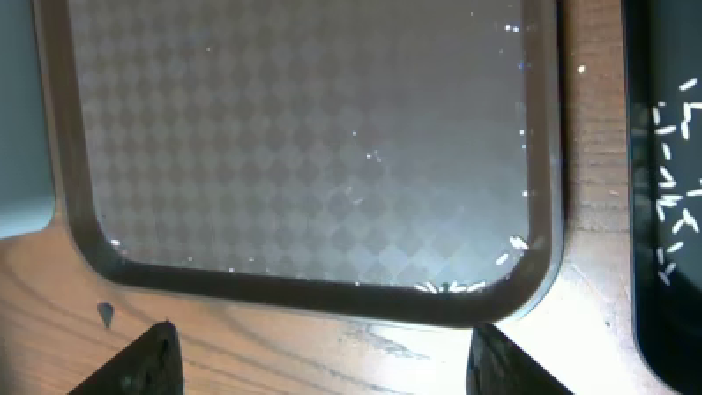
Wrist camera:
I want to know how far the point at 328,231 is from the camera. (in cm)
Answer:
29.7 centimeters
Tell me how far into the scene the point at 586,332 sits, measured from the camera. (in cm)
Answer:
25.3 centimeters
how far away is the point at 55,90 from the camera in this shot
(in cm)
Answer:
35.8 centimeters
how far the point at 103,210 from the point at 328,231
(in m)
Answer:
0.166 meters
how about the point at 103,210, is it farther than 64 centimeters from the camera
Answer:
No
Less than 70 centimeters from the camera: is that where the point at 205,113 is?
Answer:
Yes
